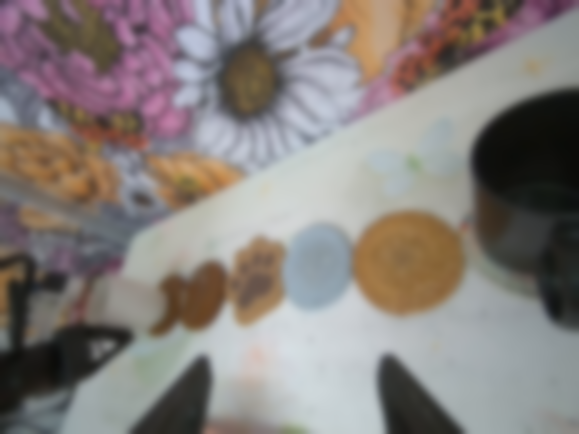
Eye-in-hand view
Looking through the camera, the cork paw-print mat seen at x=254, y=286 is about 0.355 metres away.
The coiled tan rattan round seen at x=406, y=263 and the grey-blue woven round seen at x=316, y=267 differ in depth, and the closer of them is the coiled tan rattan round.
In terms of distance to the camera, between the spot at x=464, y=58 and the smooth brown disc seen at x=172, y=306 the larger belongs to the smooth brown disc seen at x=172, y=306.
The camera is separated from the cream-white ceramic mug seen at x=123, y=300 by 0.377 metres.
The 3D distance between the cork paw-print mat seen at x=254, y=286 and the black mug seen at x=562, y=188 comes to 0.335 metres.
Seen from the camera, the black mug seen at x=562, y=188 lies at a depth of 0.188 metres.
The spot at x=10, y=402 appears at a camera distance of 0.256 metres.
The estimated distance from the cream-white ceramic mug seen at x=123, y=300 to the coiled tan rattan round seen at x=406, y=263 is 0.408 metres.
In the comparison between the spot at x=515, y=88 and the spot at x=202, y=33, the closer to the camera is the spot at x=515, y=88.
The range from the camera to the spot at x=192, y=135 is 0.472 metres.
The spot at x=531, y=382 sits 0.165 metres from the camera.
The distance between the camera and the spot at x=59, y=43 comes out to 0.358 metres.
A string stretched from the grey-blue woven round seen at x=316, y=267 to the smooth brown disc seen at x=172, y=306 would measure 0.302 metres.
